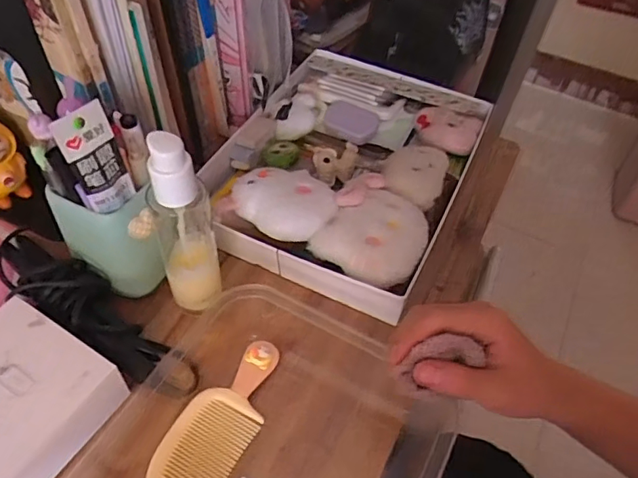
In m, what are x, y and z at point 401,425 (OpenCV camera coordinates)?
(0.063, 0.142, 0.394)

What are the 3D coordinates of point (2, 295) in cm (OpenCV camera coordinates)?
(-26.8, 4.8, 43.8)

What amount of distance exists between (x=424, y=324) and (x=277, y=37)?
35.5 centimetres

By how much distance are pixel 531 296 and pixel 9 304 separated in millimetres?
1603

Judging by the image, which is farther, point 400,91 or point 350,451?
point 400,91

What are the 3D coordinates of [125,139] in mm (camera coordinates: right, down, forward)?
(-141, -72, 376)

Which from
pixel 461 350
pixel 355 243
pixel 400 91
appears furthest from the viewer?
pixel 400 91

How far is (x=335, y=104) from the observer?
58.7cm

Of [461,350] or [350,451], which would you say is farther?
[350,451]

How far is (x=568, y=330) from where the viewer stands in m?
1.763

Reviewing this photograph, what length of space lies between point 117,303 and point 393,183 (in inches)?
10.53

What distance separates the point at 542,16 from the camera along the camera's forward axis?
4.074 feet

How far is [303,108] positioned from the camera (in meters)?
0.564

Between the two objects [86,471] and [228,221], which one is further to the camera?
[228,221]

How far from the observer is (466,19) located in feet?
2.488

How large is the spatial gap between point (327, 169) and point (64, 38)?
257 millimetres

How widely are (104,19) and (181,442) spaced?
1.005ft

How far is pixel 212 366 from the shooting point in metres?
0.420

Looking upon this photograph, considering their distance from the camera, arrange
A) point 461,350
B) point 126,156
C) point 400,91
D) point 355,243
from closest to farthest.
point 461,350, point 126,156, point 355,243, point 400,91

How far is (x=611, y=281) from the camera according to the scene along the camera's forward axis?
167.7 cm

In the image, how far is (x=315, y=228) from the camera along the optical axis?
0.447 m

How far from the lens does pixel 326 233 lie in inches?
17.48

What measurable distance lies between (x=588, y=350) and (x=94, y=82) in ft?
6.044
